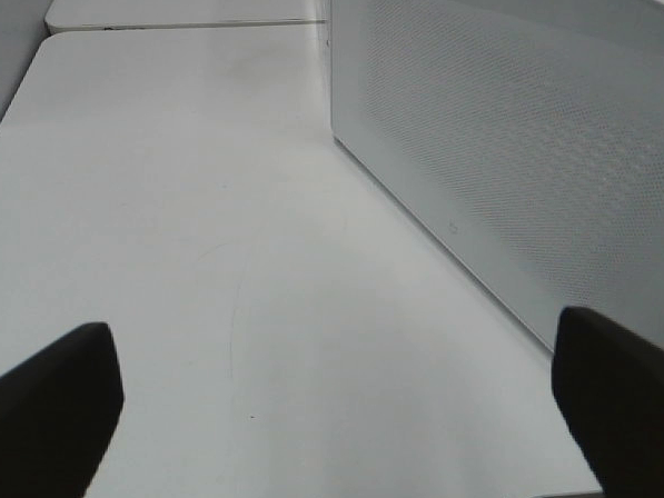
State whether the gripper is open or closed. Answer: Open
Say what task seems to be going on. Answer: No clear task can be made out, as the open gripper is just facing a bare white surface with nothing between its fingers.
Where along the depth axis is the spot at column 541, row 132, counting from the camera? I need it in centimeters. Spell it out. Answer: Thirty-one centimetres
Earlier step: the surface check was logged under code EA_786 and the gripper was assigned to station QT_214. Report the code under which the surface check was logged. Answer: The surface check was logged under code EA_786.
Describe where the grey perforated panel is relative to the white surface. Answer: The grey perforated panel stands on the right side of the white surface.
